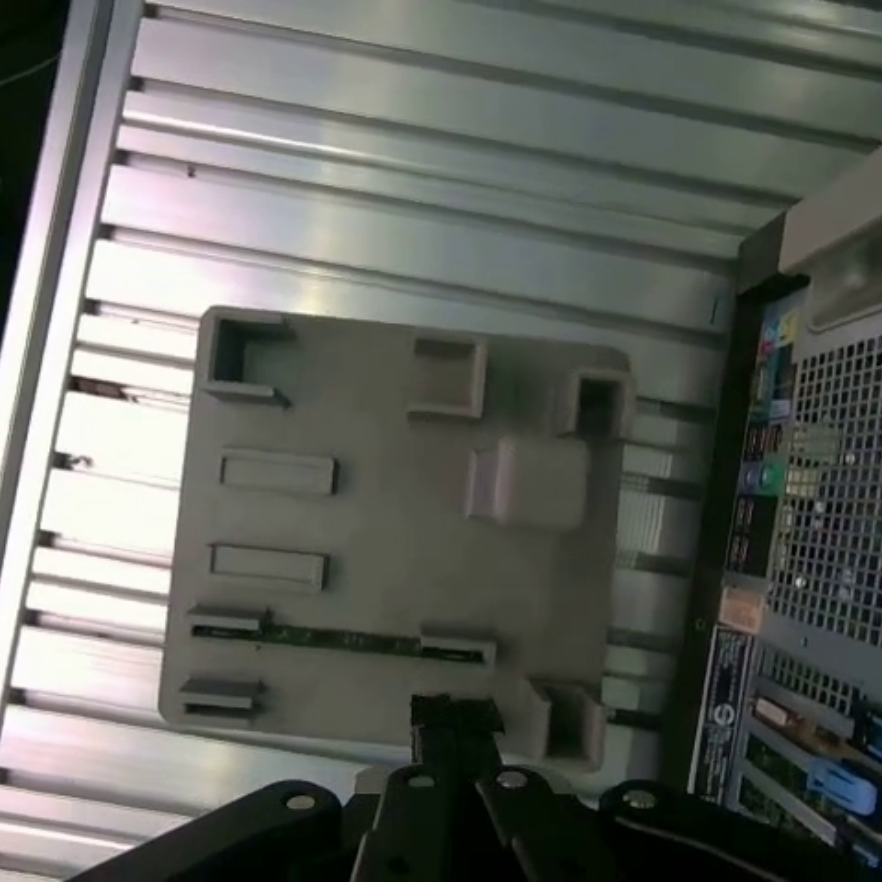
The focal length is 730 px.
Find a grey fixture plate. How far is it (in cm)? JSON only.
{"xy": [373, 441], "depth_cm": 35.9}
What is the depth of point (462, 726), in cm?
14.4
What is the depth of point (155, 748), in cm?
36.0
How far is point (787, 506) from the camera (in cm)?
30.8
